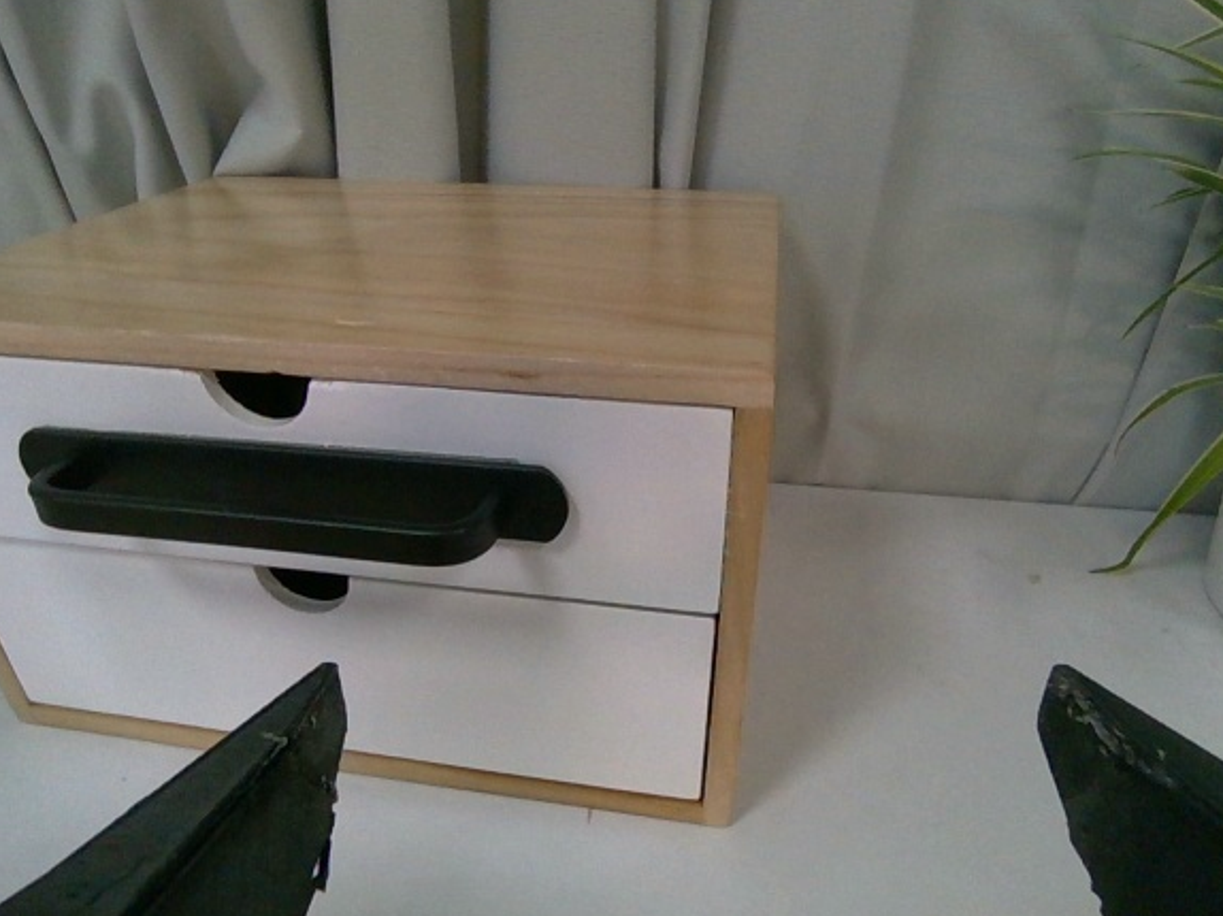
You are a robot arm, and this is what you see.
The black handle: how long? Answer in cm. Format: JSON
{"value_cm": 18.6}

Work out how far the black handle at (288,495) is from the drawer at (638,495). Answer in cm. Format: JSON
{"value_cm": 11.9}

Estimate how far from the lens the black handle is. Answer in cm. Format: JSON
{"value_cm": 28.8}

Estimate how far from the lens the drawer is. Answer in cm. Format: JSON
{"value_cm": 27.8}

